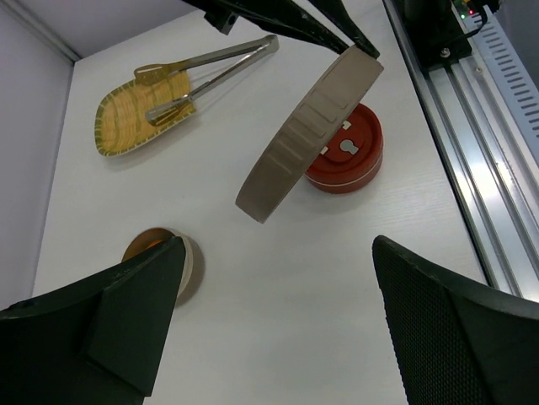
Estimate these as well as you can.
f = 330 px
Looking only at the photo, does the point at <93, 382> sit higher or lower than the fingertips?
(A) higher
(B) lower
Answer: (B)
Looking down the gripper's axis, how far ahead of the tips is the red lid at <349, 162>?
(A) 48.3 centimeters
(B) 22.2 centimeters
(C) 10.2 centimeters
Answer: (B)
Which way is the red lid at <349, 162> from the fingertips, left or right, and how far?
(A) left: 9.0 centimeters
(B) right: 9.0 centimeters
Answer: (B)
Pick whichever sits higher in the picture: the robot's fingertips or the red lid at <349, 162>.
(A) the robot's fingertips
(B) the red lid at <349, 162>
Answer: (B)
